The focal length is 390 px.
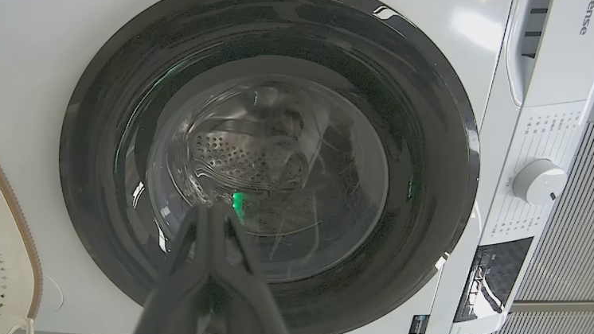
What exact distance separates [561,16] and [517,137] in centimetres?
12.5

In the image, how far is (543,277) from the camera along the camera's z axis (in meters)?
1.795

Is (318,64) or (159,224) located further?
(159,224)

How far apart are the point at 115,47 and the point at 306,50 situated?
181 mm

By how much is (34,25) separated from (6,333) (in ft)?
1.249

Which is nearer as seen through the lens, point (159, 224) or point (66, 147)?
point (66, 147)

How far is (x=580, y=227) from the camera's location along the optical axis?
1.676 meters

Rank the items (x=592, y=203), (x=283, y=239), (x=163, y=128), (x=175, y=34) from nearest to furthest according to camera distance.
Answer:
1. (x=175, y=34)
2. (x=163, y=128)
3. (x=283, y=239)
4. (x=592, y=203)

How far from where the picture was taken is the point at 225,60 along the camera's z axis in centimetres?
37.9

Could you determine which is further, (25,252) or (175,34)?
(25,252)

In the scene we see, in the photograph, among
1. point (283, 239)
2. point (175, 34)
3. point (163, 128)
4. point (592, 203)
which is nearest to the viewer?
point (175, 34)

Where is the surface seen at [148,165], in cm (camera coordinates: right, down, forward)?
(-17.7, -0.1, 45.0)

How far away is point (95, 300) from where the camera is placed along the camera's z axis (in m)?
0.565

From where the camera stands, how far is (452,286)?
1.862 ft

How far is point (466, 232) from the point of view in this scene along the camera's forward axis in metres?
0.518

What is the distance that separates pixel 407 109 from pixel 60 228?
45.4 centimetres

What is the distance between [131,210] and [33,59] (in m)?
0.203

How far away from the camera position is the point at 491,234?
1.726 feet

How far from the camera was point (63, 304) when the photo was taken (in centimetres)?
57.0

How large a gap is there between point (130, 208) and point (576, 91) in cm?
49.0

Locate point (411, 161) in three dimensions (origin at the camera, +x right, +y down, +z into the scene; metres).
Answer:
(0.118, -0.006, 0.447)

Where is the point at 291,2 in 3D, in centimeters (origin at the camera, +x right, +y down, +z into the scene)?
(-0.4, -14.2, 33.8)

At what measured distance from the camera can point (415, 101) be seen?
39.9cm
